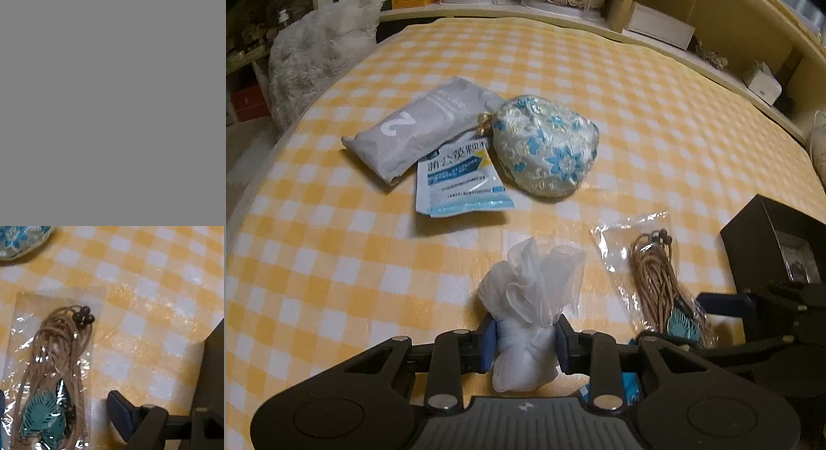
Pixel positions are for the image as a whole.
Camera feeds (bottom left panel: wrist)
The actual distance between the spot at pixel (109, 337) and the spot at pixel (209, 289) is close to 11.6cm.
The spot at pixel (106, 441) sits 15.9cm from the camera.
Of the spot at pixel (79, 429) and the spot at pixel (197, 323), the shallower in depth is the spot at pixel (79, 429).
